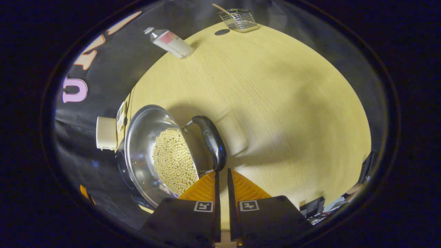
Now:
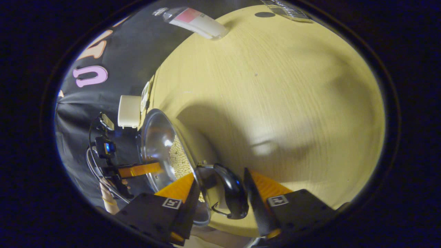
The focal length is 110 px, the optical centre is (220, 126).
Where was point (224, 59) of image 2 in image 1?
[191, 72]
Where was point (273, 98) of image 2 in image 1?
[227, 88]
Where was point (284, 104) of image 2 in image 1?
[235, 89]
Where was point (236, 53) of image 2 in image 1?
[200, 66]
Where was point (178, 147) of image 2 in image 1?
[161, 147]
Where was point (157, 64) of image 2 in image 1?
[132, 84]
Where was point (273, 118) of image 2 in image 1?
[230, 99]
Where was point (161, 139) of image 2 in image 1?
[143, 144]
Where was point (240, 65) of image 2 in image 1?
[204, 73]
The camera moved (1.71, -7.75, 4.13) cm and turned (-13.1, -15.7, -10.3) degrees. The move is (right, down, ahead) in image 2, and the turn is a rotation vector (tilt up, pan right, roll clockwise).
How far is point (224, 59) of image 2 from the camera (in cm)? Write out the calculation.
Same point in image 1: (191, 72)
Lens distortion: too large to triangulate
Estimated depth ~ 17.0 cm
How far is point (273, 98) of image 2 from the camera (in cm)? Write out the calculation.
Same point in image 1: (227, 88)
Lens distortion: too large to triangulate
Estimated depth ~ 12.2 cm
